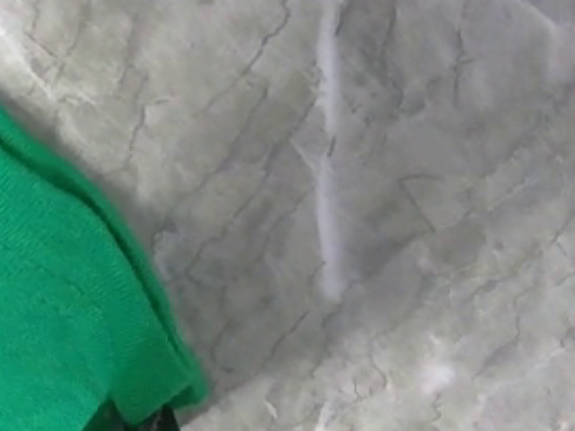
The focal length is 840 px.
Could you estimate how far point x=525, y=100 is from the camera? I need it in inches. Approximately 5 in
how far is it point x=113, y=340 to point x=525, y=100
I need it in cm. Approximately 7 cm
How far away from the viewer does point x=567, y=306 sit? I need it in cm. Approximately 15 cm
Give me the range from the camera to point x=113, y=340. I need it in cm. Approximately 14 cm
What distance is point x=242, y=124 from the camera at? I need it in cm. Approximately 12 cm
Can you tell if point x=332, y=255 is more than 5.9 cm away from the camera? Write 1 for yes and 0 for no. 1
